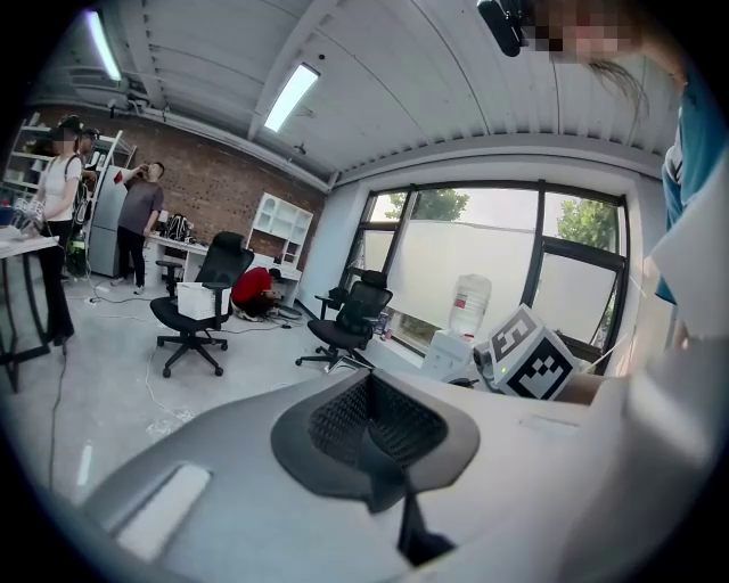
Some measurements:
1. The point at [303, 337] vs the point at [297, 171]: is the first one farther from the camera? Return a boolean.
False
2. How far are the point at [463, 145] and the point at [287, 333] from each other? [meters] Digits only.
3.11
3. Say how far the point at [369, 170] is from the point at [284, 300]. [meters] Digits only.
2.86
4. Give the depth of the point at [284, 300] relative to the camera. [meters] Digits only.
3.25
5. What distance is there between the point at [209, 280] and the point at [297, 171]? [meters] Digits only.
2.55
